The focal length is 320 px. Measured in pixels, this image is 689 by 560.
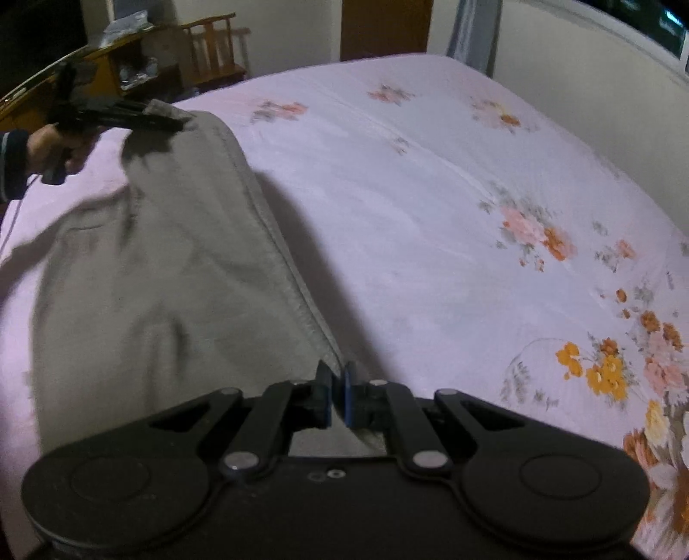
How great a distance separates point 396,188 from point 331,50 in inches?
88.13

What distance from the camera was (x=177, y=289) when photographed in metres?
0.296

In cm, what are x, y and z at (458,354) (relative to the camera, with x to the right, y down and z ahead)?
(10.9, 5.4, 27.1)

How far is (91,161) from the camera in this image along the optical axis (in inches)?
18.73

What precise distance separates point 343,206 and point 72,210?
0.438m

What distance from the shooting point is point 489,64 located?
106.7 cm

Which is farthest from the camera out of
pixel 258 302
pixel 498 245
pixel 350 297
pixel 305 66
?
pixel 305 66

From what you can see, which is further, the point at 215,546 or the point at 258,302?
the point at 258,302

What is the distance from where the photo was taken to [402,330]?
0.286 meters

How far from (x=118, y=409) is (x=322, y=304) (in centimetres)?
21.9

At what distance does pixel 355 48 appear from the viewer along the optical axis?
5.590ft

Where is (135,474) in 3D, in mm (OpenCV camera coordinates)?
(-38, 34, 44)

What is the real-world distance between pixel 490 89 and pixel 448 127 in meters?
0.426

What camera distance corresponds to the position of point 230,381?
0.236 m

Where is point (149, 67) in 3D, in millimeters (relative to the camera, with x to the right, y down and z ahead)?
(-1000, -1199, 1152)

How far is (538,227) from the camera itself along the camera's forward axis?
14.73 inches

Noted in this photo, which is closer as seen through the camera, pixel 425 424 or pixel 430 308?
pixel 425 424

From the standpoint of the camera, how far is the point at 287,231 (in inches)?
14.08

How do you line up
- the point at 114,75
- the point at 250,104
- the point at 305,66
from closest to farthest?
1. the point at 250,104
2. the point at 114,75
3. the point at 305,66

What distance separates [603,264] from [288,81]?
0.757 metres

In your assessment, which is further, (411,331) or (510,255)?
(510,255)

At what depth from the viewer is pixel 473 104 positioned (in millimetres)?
635

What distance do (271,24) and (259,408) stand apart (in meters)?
2.372
